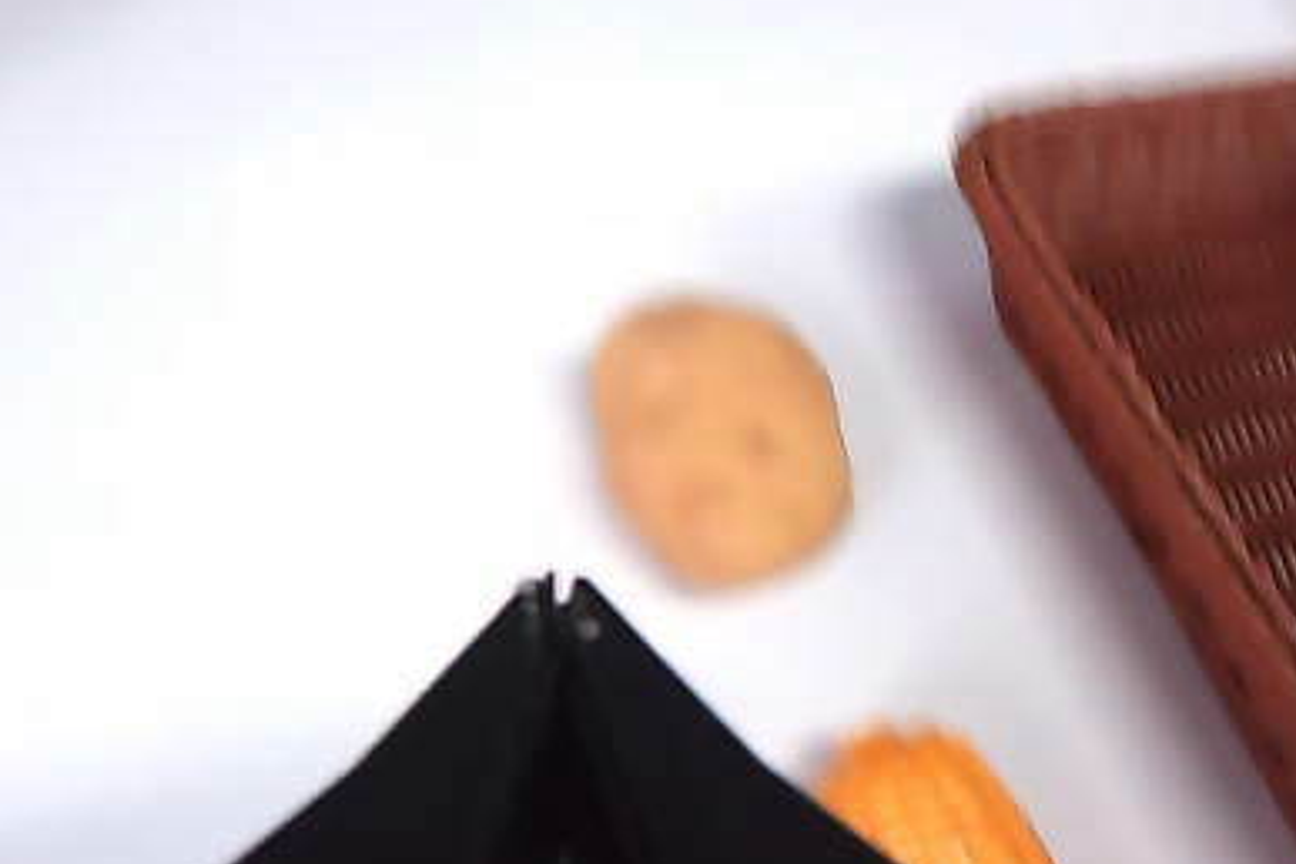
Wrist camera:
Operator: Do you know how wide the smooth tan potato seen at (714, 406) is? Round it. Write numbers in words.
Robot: Six centimetres
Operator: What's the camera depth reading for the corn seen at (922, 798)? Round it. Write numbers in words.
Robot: Thirty-four centimetres
